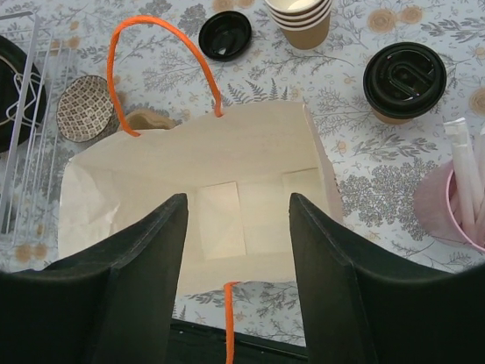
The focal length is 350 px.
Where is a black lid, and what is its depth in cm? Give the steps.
Position in the image: (404, 78)
Opposite edges: (405, 42), (405, 117)
Span in the image = 117 - 42 = 75 px
Physical span ≈ 8.6 cm
Distance from the camera = focal length * physical span / span in the image = 350 * 8.6 / 75 = 40.1 cm
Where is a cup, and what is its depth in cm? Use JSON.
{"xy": [434, 193], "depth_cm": 35.5}
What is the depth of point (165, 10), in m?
0.630
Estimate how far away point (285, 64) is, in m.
0.540
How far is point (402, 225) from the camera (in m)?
0.451
